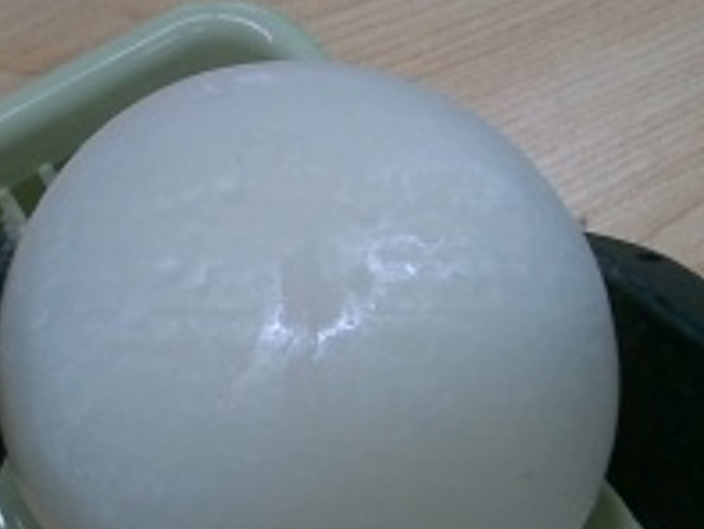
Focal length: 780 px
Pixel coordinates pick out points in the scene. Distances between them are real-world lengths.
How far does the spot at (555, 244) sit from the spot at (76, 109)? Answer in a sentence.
I'd say 8.5 cm.
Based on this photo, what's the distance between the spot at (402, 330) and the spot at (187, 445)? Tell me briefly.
Approximately 2.1 cm.
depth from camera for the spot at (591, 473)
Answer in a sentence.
Its depth is about 8.0 cm.
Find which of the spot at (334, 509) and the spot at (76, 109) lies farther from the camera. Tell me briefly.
The spot at (76, 109).
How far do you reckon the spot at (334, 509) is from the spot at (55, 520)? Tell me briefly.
About 2.5 cm, straight-line.
